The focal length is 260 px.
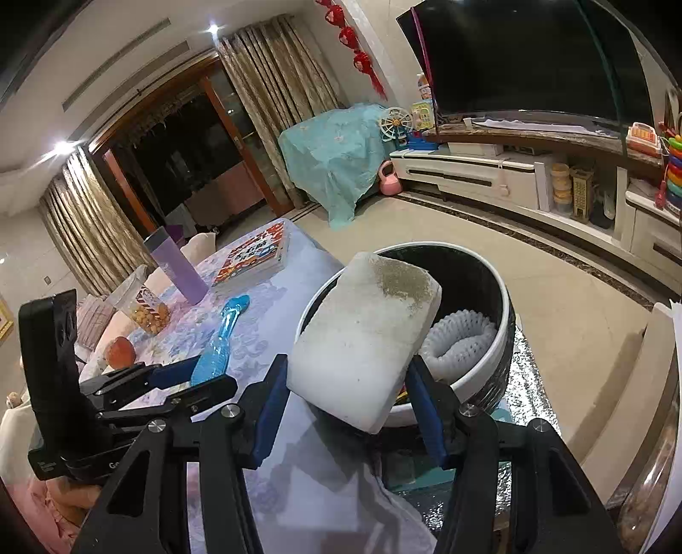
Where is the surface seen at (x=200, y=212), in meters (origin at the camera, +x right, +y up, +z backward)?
(-2.190, 1.210, -3.384)

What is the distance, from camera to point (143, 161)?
2.469 m

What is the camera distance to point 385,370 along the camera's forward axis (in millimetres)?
106

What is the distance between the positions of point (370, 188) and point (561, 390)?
180.9cm

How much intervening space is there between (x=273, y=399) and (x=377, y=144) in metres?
1.979

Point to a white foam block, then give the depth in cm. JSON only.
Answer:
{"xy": [367, 336], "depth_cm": 11.3}

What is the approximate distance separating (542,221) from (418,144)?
0.959 meters

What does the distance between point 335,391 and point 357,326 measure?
0.099ft

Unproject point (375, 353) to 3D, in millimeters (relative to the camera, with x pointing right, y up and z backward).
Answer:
(12, -26, -109)

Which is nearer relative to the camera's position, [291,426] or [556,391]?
[291,426]

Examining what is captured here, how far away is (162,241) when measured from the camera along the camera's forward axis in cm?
46.7

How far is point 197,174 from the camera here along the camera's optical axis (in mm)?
2984

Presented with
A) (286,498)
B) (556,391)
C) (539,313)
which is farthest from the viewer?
(539,313)

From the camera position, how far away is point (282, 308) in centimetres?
35.3

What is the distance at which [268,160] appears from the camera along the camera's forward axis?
2515 millimetres

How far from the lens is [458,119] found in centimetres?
111.6

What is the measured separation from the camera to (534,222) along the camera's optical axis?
0.930 metres

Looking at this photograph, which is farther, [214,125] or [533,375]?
[214,125]
